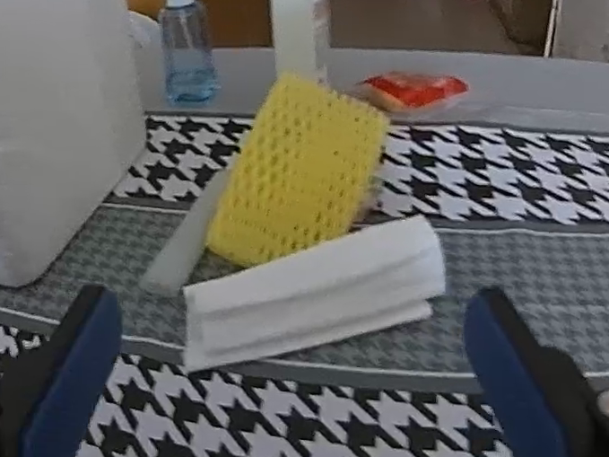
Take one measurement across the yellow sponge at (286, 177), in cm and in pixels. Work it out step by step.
Actual size: about 7.2 cm
Opposite edges: (236, 157), (361, 208)
Size in the image = sqrt((361 - 236)^2 + (208 - 157)^2) = 135 px
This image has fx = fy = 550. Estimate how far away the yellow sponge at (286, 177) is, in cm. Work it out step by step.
Depth = focal length * actual size / size in the image = 550 * 7.2 / 135 = 29.3 cm
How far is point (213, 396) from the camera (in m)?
0.22
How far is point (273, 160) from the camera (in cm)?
29.4
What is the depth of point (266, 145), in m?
0.30
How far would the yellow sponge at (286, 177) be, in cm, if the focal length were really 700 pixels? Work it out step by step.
Depth = focal length * actual size / size in the image = 700 * 7.2 / 135 = 37.3 cm
